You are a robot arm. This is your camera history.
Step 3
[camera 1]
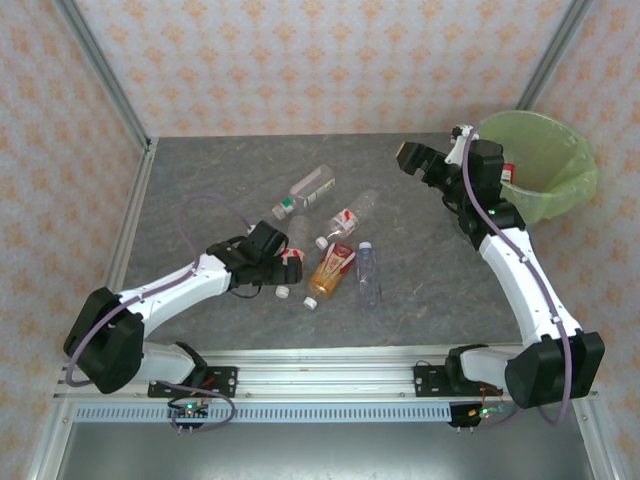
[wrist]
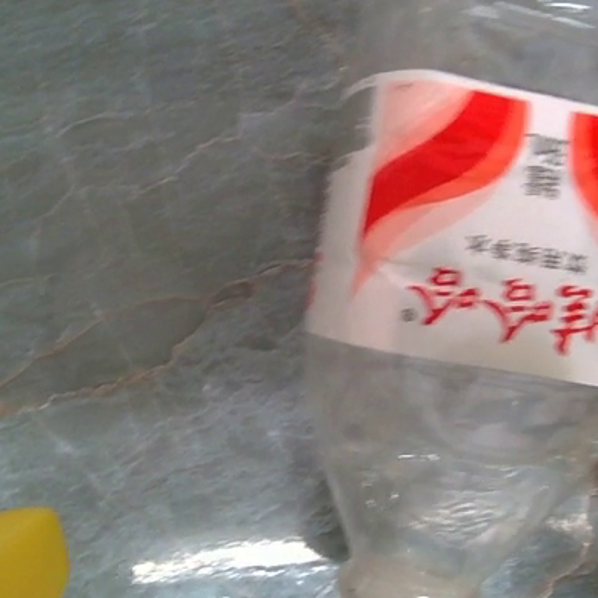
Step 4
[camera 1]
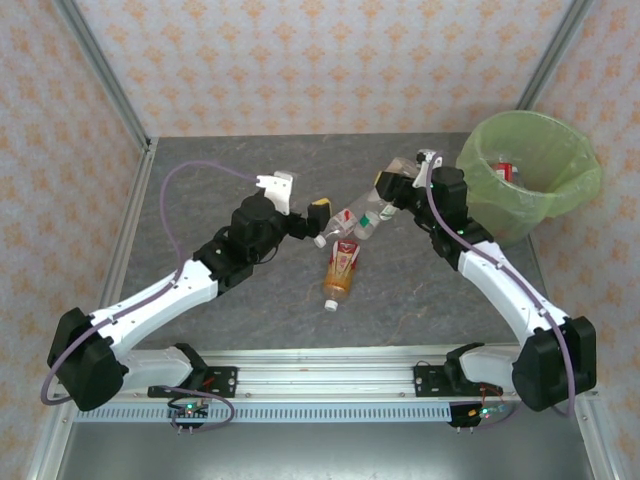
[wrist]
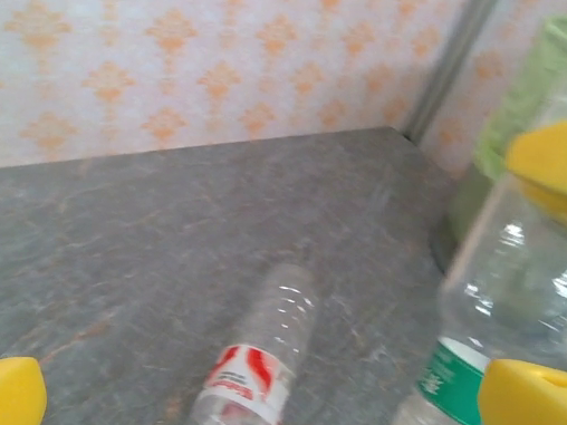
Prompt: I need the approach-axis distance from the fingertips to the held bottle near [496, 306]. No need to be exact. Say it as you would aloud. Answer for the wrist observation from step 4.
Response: eighty-six millimetres

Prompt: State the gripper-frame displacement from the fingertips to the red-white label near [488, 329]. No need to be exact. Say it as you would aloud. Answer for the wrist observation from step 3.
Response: twenty-one millimetres right; twenty-five millimetres up; twenty-two millimetres forward

